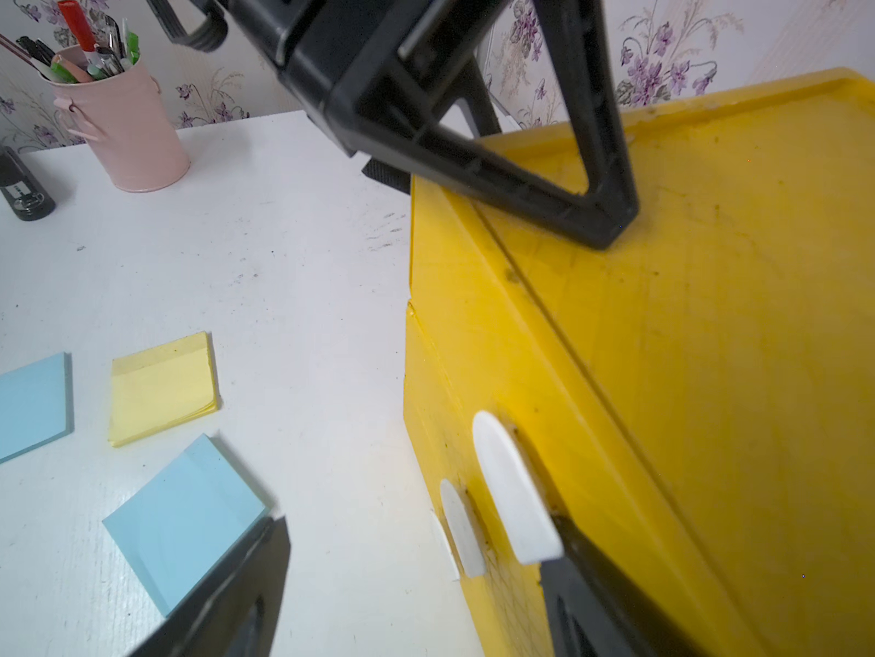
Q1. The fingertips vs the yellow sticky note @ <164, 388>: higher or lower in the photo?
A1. lower

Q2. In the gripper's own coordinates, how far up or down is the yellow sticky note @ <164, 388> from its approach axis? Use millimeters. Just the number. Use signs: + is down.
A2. 94

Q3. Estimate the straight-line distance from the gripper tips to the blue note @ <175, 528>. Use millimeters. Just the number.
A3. 235

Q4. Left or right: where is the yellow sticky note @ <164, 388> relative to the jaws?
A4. left

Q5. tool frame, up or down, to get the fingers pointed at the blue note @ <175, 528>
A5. down

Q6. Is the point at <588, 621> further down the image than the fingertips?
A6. yes

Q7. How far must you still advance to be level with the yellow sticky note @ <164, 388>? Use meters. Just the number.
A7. 0.191

